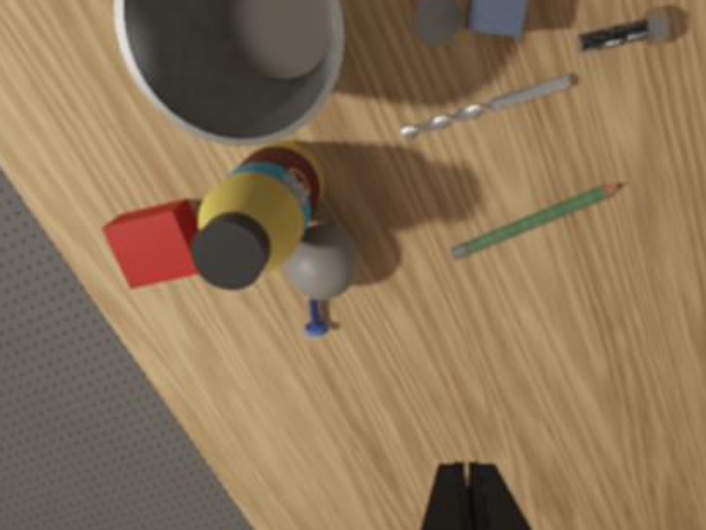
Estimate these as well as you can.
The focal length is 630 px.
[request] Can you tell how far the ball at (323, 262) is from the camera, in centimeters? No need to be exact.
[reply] 34
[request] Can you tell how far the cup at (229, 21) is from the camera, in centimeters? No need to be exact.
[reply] 33
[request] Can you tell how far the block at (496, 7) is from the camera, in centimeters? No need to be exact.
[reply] 29
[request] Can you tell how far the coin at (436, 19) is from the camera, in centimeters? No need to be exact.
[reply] 32
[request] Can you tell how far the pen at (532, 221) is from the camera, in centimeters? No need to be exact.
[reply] 35
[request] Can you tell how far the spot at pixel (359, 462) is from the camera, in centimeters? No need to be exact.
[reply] 44
